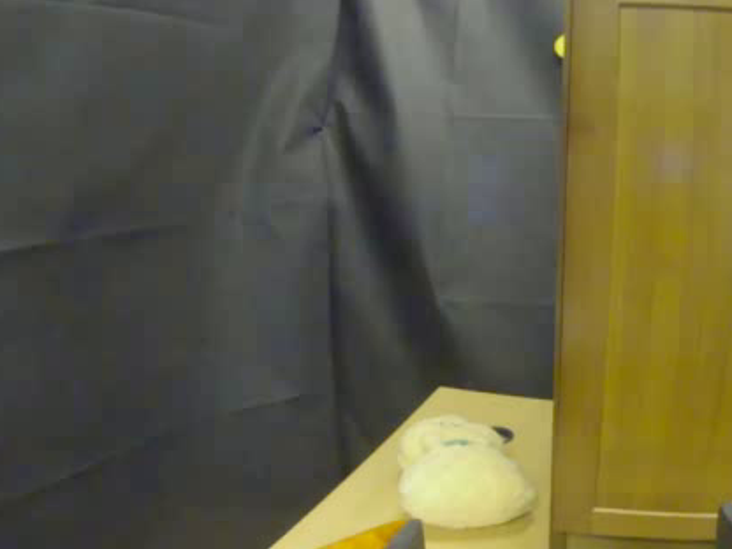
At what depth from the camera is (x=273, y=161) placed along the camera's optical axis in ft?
4.83

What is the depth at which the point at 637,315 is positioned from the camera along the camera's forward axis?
0.40 meters

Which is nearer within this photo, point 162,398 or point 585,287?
point 585,287

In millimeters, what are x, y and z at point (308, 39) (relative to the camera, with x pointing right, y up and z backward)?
(-207, 747, -1502)

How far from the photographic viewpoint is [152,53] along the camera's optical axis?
1152mm

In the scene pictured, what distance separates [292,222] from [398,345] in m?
0.48

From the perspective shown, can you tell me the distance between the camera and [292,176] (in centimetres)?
152.5

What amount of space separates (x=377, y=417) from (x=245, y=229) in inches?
28.57

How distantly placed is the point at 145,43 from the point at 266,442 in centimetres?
117.1

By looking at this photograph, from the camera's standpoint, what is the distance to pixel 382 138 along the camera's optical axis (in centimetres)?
148.4

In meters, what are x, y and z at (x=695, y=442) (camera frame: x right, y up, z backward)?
(0.266, -0.171, -0.398)

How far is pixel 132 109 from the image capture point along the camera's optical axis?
114.6cm

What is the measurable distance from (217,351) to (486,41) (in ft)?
3.71

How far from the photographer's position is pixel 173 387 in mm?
1309

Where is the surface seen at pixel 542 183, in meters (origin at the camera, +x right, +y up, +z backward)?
(0.422, 0.249, -1.293)

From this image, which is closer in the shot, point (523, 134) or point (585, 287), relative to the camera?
point (585, 287)

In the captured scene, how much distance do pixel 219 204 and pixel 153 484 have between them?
0.79 meters

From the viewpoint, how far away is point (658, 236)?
0.38 meters

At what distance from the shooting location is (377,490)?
0.73 meters

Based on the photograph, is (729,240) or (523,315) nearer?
(729,240)

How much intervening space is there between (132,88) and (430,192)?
2.642 ft
